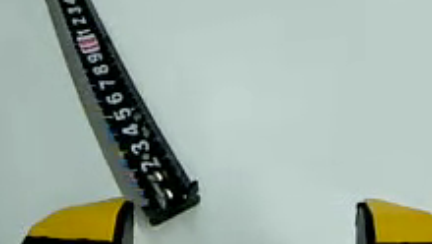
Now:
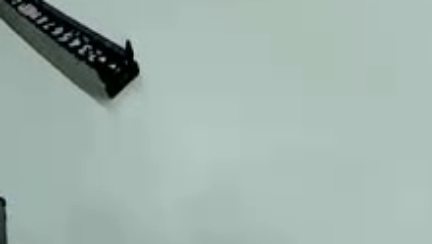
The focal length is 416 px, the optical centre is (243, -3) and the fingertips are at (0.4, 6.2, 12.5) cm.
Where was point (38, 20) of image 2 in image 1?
[88, 55]
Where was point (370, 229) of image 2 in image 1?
out of view
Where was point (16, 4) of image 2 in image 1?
[72, 15]
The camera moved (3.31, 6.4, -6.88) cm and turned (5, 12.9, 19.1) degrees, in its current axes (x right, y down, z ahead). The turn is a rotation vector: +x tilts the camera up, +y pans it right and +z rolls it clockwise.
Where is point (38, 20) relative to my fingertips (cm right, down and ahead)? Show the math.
Same point in image 1: (88, 55)
Lens distortion: significant, but it mostly cancels in the depth
Corrected for the turn = (88, 55) rotated by (-5, -12.9, -19.1) degrees = (6, 172)
Shift in y = 172 − 20 = 152 px
Pixels from centre = 172 − (-3) = 175 px
Depth = (focal length × move down − pixels from centre × move ahead) ÷ shift = (416 × 6.4 − 175 × (-6.88)) ÷ 152 = (2662.4 − (-1204)) ÷ 152 = 3866.4 ÷ 152 = 25.4 cm
Right of the camera ≈ -13.7 cm
Down from the camera ≈ 1.5 cm
Offset = (right, down, depth) − fingertips = (-13.7, 1.5, 25.4) − (0.4, 6.2, 12.5) = (-14.1, -4.7, 12.9) cm
Would closing now pinch that exact spot? no
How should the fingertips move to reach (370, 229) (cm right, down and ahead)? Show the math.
Same point in image 1: out of view, so can't triangulate
Estimated depth ≈ 15.1 cm
Right of the camera ≈ 5.4 cm
Down from the camera ≈ 9.8 cm
Offset = (right, down, depth) − fingertips = (5.4, 9.8, 15.1) − (0.4, 6.2, 12.5) = (5.0, 3.6, 2.6) cm
Would closing now pinch that exact spot? no
